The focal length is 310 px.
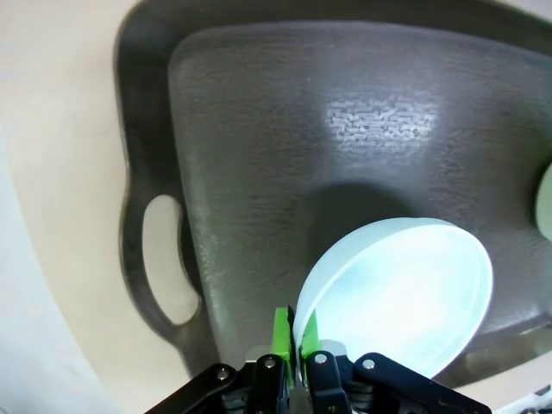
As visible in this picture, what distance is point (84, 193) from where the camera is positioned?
0.15m

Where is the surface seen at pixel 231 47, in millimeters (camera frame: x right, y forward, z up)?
(-19, 136, 80)

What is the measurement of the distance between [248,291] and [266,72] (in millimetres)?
127

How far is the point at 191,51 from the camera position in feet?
0.44

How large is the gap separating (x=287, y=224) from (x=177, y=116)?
0.08 metres

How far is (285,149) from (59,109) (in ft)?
0.41

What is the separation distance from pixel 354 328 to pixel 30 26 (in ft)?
0.81

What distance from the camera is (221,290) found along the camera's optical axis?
0.19 meters

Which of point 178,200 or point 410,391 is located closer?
point 410,391

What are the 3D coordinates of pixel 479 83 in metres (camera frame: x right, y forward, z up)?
(0.123, 0.144, 0.077)

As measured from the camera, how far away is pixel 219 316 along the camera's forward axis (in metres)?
0.20

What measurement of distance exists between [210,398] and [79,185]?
13.3cm

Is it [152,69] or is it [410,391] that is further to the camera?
[152,69]

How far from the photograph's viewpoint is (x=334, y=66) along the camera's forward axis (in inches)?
5.60

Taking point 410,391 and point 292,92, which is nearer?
point 410,391

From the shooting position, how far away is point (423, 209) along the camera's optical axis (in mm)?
176

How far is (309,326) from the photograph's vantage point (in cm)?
12.0

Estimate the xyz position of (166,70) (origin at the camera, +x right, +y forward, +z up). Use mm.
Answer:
(-51, 137, 71)

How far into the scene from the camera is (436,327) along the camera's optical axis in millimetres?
158

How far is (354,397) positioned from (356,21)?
0.17 meters

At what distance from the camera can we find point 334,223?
0.579 feet
